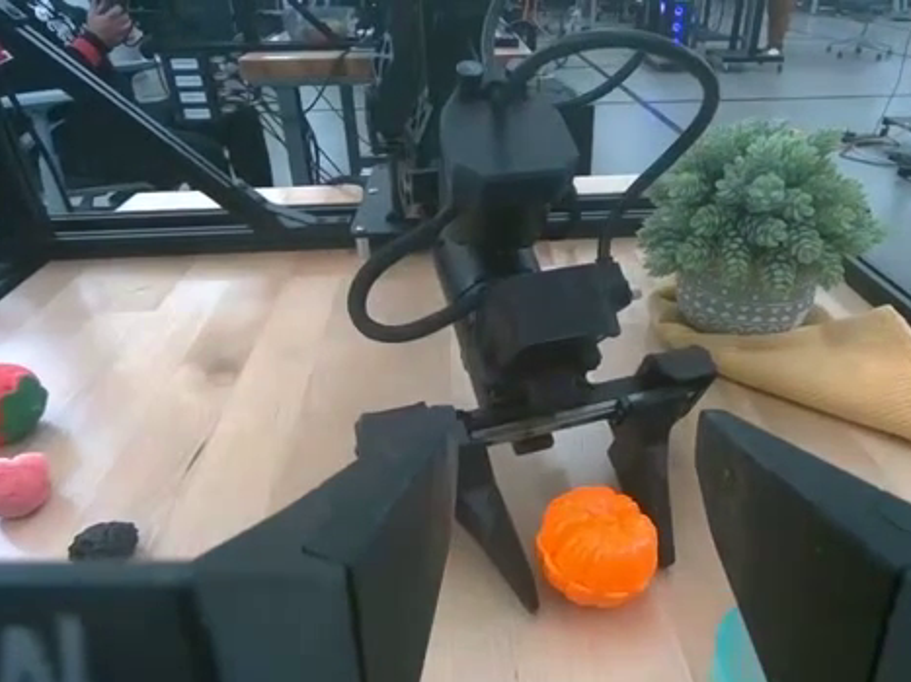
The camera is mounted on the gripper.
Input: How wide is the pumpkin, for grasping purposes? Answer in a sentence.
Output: The span of the pumpkin from edge to edge is 52 mm.
